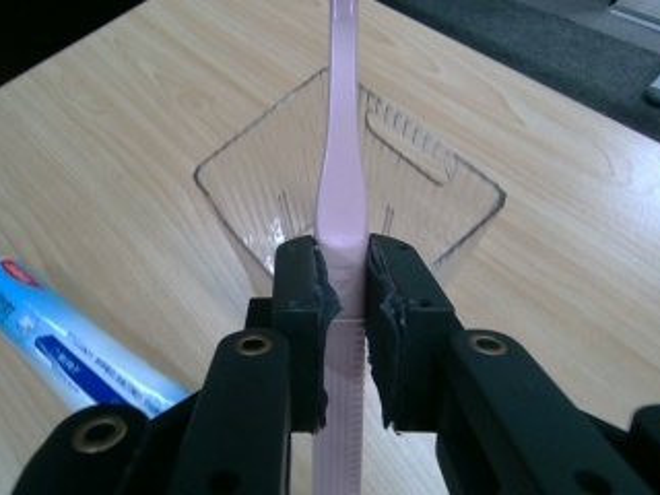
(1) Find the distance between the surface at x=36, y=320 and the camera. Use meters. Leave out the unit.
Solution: 0.25
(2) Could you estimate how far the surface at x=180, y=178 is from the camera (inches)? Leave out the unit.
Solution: 13
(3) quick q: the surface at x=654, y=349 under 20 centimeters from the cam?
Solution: No
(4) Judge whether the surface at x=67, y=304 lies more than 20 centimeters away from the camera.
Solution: Yes
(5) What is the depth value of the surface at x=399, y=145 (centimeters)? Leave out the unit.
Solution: 22
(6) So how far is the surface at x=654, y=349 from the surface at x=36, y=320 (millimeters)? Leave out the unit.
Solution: 355
